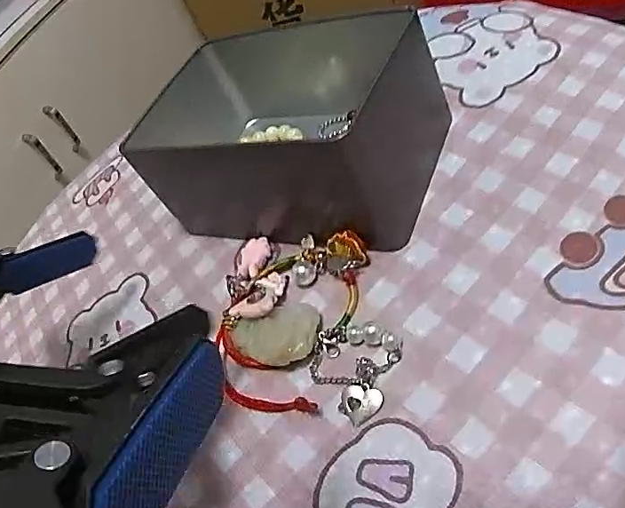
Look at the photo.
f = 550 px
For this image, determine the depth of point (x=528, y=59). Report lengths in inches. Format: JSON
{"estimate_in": 10.7}
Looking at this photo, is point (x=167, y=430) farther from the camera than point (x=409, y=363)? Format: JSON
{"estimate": false}
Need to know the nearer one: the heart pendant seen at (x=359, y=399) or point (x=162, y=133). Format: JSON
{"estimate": "heart pendant seen at (x=359, y=399)"}
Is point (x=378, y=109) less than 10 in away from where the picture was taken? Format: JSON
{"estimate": true}
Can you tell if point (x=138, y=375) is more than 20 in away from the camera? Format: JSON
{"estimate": false}
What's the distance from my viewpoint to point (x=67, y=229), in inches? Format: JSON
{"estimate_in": 15.2}
